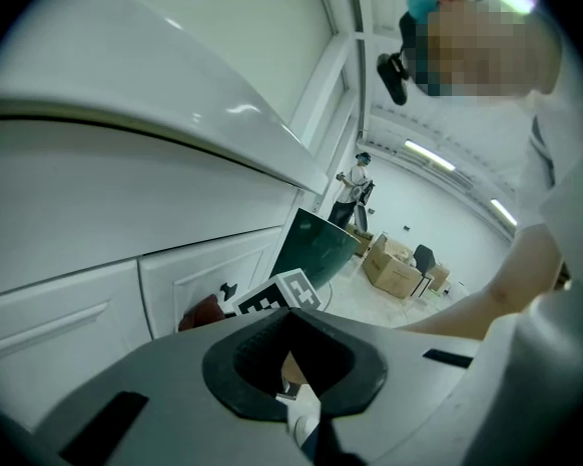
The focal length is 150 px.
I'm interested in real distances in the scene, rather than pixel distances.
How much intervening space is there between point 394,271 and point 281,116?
7.132 ft

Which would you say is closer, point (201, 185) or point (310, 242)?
point (201, 185)

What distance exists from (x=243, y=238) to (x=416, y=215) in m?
4.754

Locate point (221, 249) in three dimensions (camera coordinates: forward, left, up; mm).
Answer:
(187, 92, -22)

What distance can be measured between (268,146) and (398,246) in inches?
103.49

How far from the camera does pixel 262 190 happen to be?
216 millimetres

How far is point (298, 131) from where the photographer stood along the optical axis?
1179 millimetres

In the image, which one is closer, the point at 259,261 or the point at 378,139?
the point at 259,261

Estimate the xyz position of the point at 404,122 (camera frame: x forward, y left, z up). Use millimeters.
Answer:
(2123, -2145, 2111)

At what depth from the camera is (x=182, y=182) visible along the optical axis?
0.103 meters

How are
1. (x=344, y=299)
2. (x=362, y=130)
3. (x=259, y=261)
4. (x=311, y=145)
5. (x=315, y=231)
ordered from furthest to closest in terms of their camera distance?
1. (x=362, y=130)
2. (x=311, y=145)
3. (x=344, y=299)
4. (x=315, y=231)
5. (x=259, y=261)

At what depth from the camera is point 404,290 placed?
1771 millimetres

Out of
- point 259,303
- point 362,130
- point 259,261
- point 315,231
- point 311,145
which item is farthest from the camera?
point 362,130

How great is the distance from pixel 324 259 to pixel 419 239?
4481 mm

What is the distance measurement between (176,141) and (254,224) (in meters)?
0.169

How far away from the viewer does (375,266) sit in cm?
206.2

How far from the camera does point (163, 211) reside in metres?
0.099

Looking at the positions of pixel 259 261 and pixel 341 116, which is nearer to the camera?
pixel 259 261

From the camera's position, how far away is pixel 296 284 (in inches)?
6.59

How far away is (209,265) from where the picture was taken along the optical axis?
0.178 metres

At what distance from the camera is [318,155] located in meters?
2.085

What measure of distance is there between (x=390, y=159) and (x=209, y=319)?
4.595 meters

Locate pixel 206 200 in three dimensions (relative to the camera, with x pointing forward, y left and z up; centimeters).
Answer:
(13.5, 8.3, 3.3)
